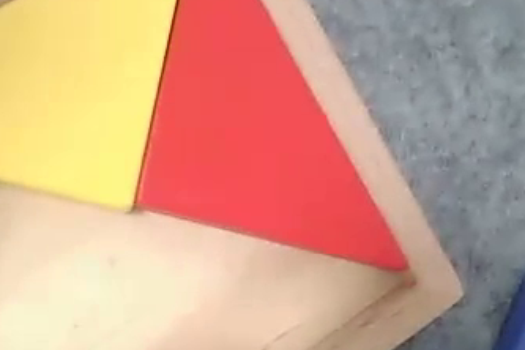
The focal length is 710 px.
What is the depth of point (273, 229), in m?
0.16
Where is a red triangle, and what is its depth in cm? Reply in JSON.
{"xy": [246, 156], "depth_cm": 16.2}
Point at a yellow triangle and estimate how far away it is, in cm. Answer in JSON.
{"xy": [37, 96], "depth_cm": 15.0}
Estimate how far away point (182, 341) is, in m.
0.17
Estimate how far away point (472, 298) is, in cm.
18.9
